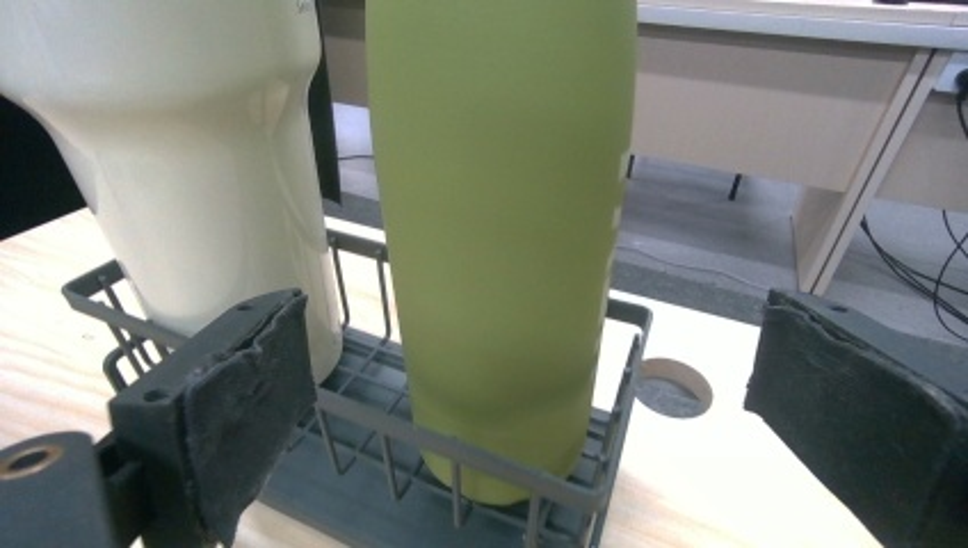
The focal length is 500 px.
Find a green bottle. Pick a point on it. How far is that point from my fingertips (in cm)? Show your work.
Where the fingertips would meet: pixel (522, 303), depth ≈ 11.2 cm
Green bottle: pixel (503, 74), depth ≈ 10.1 cm
Forward = object depth - fingertip depth = 10.1 - 11.2 = -1.1 cm
Right of the fingertips ≈ -0.5 cm
Down from the fingertips ≈ -4.7 cm
Total distance = √(forward² + right² + down²) = √((-1.1)² + (-0.5)² + (-4.7)²) = 4.9 cm
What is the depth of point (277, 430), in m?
0.078
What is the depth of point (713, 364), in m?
0.322
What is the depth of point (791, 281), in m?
1.501
